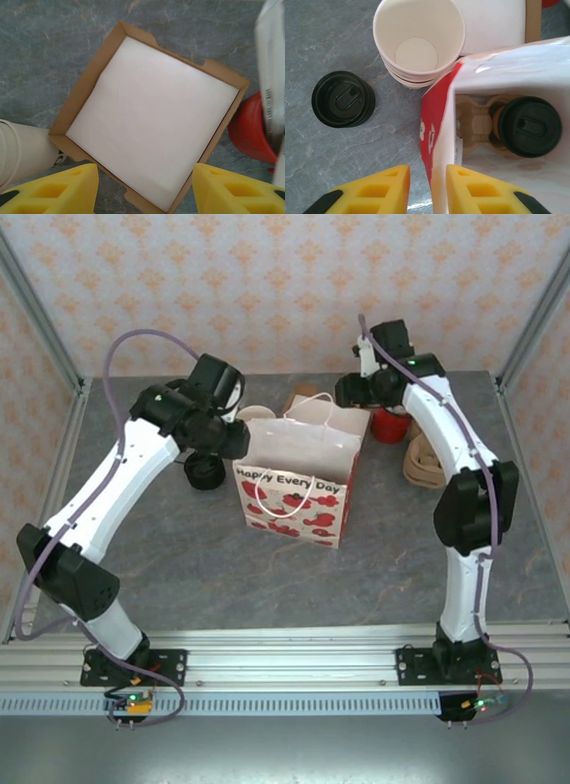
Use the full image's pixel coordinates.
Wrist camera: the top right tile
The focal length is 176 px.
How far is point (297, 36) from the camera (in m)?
0.324
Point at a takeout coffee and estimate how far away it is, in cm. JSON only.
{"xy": [527, 127], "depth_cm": 23.6}
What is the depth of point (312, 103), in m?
0.270
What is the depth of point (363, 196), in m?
0.068
